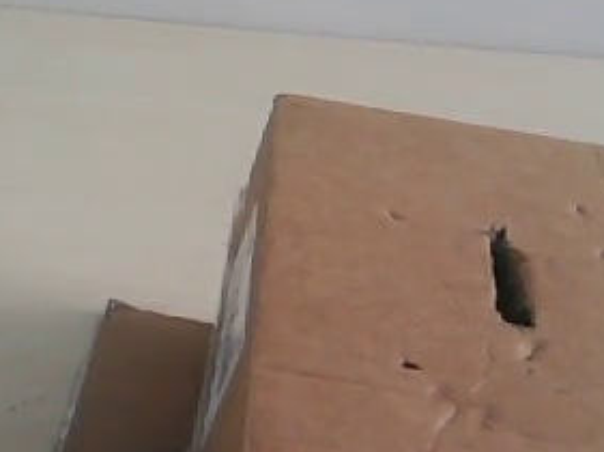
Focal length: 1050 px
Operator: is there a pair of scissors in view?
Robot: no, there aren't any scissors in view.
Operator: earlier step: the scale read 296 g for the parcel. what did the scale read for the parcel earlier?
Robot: the scale read 296 g.
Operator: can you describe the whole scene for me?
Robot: a big brown cardboard box fills the right side, with a dark slot-like hole, a few small dents and creases on its face. a smaller brown cardboard piece sits at the lower left, partly behind the box's side. the background is a plain, pale surface with a greyish strip along the top.
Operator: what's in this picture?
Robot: a worn brown cardboard box with a torn hole in it, next to another piece of brown cardboard on a pale surface.
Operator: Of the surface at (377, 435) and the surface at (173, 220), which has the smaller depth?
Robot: The surface at (377, 435).
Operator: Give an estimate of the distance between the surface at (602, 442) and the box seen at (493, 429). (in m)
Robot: Roughly 0.025 m.
